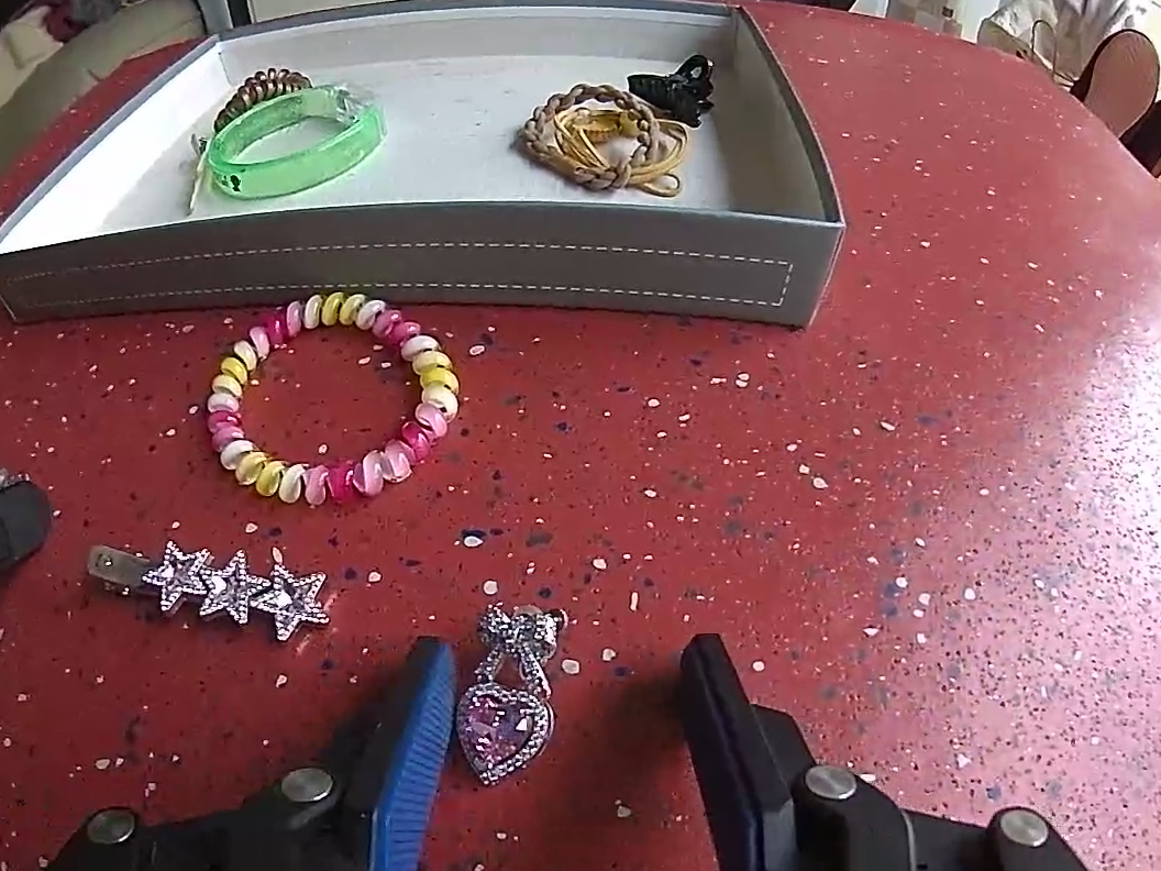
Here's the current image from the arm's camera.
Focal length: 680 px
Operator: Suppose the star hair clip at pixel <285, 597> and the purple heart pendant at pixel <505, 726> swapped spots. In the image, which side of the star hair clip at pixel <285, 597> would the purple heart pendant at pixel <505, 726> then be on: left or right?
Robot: left
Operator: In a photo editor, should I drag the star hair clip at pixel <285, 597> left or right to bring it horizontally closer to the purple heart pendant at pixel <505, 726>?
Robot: right
